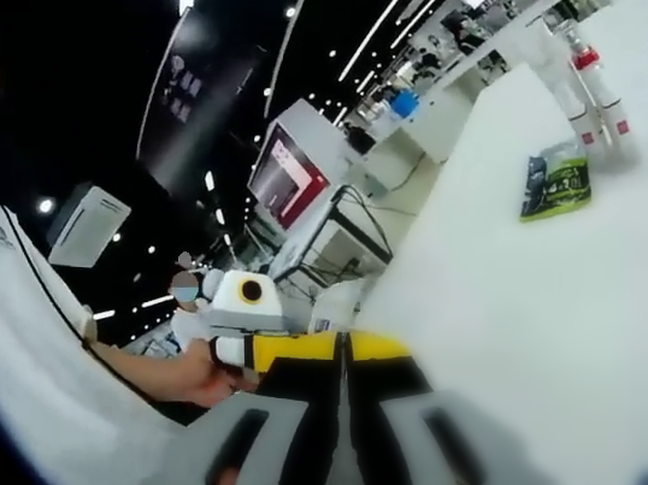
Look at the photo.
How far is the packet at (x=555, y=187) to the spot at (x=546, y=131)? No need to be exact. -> ~19 cm
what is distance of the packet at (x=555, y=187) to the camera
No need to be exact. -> Depth: 23 cm.
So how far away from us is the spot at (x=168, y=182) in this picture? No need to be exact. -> Close to 78 cm.
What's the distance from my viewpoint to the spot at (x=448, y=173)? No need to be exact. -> The depth is 61 cm.
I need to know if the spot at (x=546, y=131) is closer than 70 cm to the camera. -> yes
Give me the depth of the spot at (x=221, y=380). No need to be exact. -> Roughly 25 cm.
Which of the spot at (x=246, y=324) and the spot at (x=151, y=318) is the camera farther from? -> The spot at (x=151, y=318) is deeper.
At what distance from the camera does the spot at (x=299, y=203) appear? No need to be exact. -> Roughly 74 cm from the viewpoint.
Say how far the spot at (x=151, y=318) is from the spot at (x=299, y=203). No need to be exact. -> It's about 610 cm.
